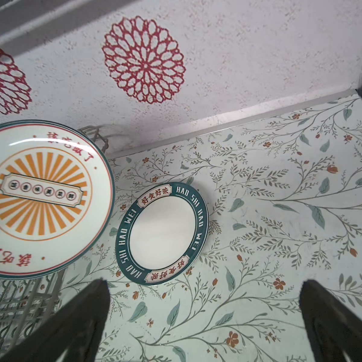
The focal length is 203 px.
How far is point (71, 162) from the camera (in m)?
0.27
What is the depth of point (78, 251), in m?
0.25
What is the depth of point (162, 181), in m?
0.46
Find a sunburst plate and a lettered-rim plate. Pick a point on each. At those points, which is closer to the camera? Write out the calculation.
Sunburst plate: at (24, 198), depth: about 25.1 cm
Lettered-rim plate: at (162, 233), depth: about 38.1 cm
Depths: 25.1 < 38.1
Answer: sunburst plate
